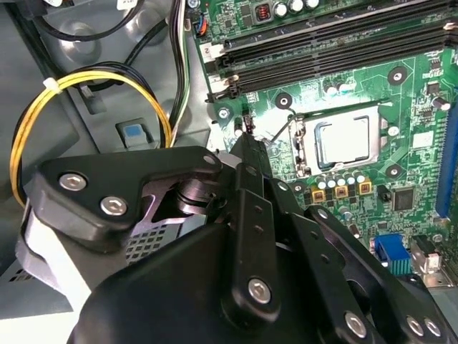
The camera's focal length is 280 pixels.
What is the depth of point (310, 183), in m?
0.232
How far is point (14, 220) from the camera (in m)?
0.156
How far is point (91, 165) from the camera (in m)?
0.082
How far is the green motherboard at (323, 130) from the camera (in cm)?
20.3
